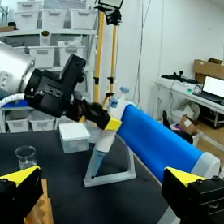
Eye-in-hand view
[request] Given the surface at (180, 90) and the surface at (204, 32), return the one closer to the camera.
[reply] the surface at (180, 90)
[request] Given the surface at (130, 202) and the surface at (88, 19), return the one closer to the camera.
[reply] the surface at (130, 202)
[request] Estimate depth: the surface at (146, 100). I need it in m.
[reply] 2.92 m
[request] distance from camera to the surface at (167, 57), in m?
[reply] 2.80 m
